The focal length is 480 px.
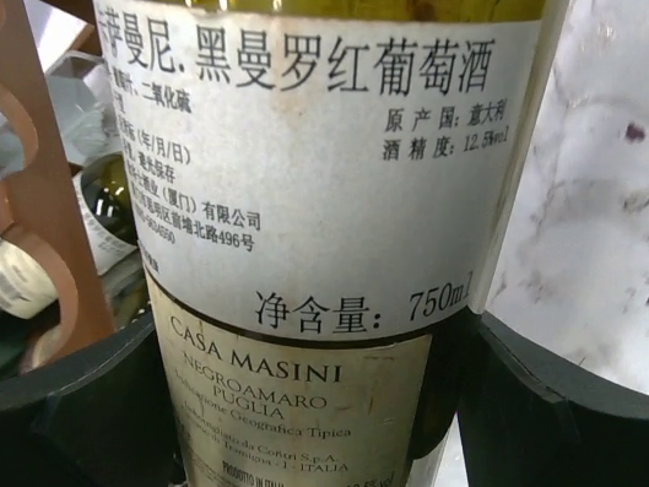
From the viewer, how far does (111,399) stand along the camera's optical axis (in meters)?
0.090

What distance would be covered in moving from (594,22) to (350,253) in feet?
0.794

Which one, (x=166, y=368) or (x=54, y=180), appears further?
(x=54, y=180)

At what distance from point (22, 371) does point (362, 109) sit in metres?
0.373

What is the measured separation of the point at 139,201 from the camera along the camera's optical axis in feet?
0.253

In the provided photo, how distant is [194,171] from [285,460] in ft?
0.192

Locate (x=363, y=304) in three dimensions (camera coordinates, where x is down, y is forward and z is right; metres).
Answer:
(0.009, 0.072, 0.006)

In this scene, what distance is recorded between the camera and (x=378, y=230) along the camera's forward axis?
0.066 metres

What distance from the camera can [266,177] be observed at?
0.201 ft

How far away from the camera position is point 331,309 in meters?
0.072

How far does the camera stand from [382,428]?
0.090m

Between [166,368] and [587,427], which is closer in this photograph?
[587,427]

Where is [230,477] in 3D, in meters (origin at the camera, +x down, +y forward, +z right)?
(0.049, 0.100, -0.020)

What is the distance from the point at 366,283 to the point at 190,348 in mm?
35

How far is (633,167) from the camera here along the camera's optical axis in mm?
222

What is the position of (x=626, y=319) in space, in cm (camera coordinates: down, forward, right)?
(3.6, 22.1, 14.3)

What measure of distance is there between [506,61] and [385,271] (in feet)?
0.106

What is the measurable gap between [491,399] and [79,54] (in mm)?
427

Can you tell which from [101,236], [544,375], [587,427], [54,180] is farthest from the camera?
[101,236]

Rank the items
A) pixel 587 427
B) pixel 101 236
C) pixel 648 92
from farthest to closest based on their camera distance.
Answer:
pixel 101 236 > pixel 648 92 > pixel 587 427

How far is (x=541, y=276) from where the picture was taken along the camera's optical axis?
0.242 m

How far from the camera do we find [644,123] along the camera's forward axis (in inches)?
8.70
